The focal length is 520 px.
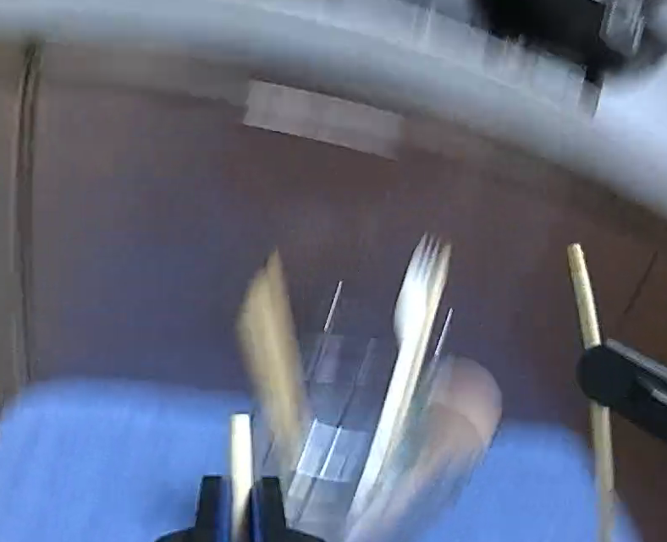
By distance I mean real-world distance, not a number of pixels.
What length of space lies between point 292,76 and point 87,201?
17.0 centimetres

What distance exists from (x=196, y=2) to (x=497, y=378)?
1.381ft

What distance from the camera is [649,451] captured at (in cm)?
62.5

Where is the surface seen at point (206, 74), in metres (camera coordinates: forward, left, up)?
(0.321, 0.079, 0.133)

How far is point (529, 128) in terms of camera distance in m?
0.369

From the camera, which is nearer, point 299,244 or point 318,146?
point 318,146

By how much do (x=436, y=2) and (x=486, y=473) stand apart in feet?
2.579

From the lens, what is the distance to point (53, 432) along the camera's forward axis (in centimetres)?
35.8

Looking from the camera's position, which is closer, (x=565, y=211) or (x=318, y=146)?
(x=318, y=146)

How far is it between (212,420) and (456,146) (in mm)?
303

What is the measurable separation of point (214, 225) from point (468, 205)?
0.196 metres

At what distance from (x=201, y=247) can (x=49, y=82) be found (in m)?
0.166

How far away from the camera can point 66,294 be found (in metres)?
0.374

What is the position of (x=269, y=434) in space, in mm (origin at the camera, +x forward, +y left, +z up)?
(289, 36, -94)

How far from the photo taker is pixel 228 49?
31.2cm

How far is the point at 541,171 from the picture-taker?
39.6 centimetres

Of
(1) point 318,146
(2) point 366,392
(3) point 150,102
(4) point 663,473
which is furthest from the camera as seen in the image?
(4) point 663,473

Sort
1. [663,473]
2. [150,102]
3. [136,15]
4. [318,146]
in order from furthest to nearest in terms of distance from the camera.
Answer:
[663,473]
[318,146]
[150,102]
[136,15]

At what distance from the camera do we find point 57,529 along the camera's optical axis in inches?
11.20

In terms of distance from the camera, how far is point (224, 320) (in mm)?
412

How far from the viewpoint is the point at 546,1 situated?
0.544 metres

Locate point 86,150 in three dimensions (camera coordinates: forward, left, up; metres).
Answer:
(0.327, 0.167, 0.090)

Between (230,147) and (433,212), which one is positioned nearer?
(230,147)
